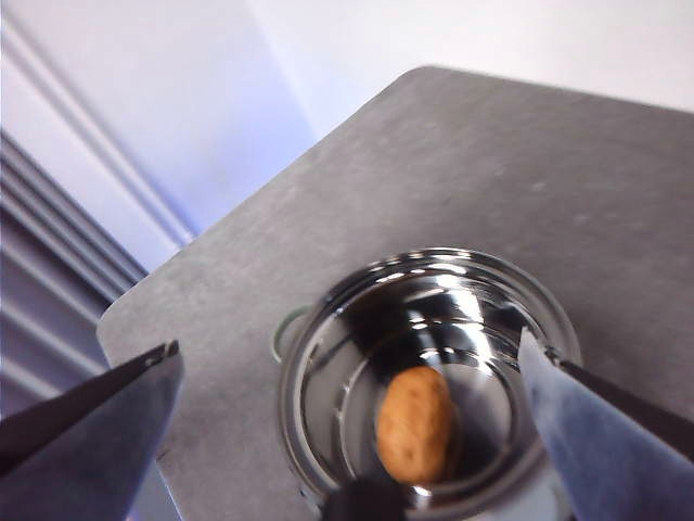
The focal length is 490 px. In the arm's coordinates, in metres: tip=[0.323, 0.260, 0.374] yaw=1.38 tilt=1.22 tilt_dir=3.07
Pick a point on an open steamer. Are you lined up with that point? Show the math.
Open steamer: at (325, 358)
Going straight down, the gripper lands: below the picture
Offset right in the picture ~ -0.102 m
Offset up in the picture ~ 0.191 m
Picture right, in the arm's axes = (cos(yaw), sin(yaw)) = (cos(1.38), sin(1.38)) = (0.190, 0.982)
Picture up, in the arm's axes = (-sin(yaw), cos(yaw)) = (-0.982, 0.190)
Move = offset right * picture right + offset up * picture up = -0.102 * (0.190, 0.982) + 0.191 * (-0.982, 0.190) = (-0.207, -0.064) m
Goal = tip + move = (0.323, 0.260) + (-0.207, -0.064) = (0.116, 0.196) m
Distance to move = sqrt((-0.207)**2 + (-0.064)**2) = 0.217 m
Lined up (within 0.02 m)? 0.217 >= 0.02, so no
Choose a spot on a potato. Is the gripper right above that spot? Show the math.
Potato: at (415, 423)
Going straight down, the gripper lands: below the picture
Offset right in the picture ~ -0.023 m
Offset up in the picture ~ 0.114 m
Picture right, in the arm's axes = (cos(yaw), sin(yaw)) = (cos(1.38), sin(1.38)) = (0.190, 0.982)
Picture up, in the arm's axes = (-sin(yaw), cos(yaw)) = (-0.982, 0.190)
Move = offset right * picture right + offset up * picture up = -0.023 * (0.190, 0.982) + 0.114 * (-0.982, 0.190) = (-0.116, -0.001) m
Goal = tip + move = (0.323, 0.260) + (-0.116, -0.001) = (0.207, 0.259) m
Distance to move = sqrt((-0.116)**2 + (-0.001)**2) = 0.116 m
Lined up (within 0.02 m)? 0.116 >= 0.02, so no
